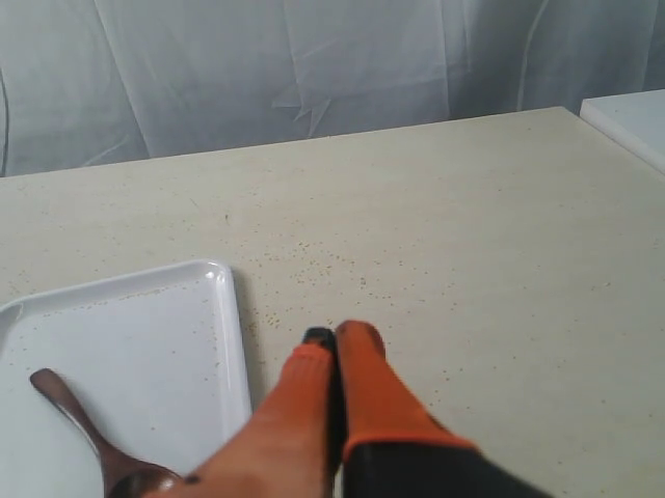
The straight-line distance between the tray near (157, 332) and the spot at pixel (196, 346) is 4 centimeters.
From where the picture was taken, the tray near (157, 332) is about 40 centimeters away.
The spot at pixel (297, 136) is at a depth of 81 centimeters.
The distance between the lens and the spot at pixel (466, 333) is 37 centimeters.
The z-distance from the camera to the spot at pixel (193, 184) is 61 centimeters.
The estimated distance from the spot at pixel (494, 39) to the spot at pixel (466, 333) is 54 centimeters.
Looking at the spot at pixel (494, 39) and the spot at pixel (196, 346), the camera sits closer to the spot at pixel (196, 346).
